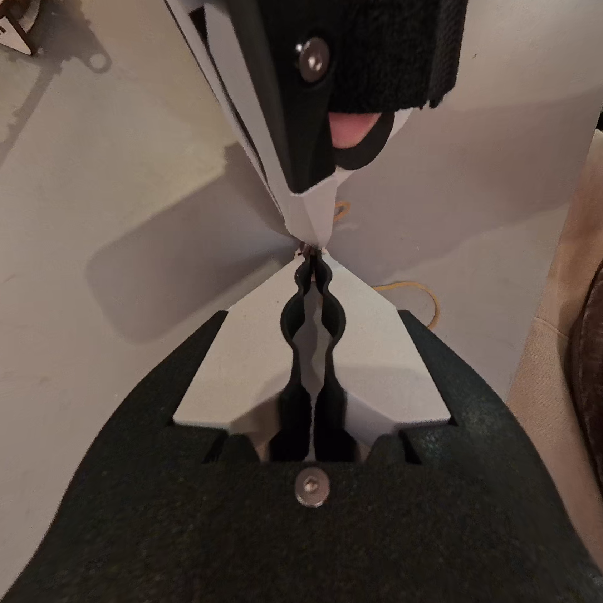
Now find how far the spot at (335, 428) is from the white table at pixel (67, 240). I need it in inches. Round it.
7
Now find how far the spot at (73, 10) is from the spot at (39, 152). I need it in inches. Round it.
3
Now find how far the spot at (593, 506) is from the spot at (237, 558). I need it in inches. Round it.
12
Now find how far the spot at (517, 21) is from the spot at (509, 455). I need it in inches. Round it.
10
Tell me how far into the scene the white table at pixel (67, 240) sits, measured from the camera. I need it in inches. Round it.
6
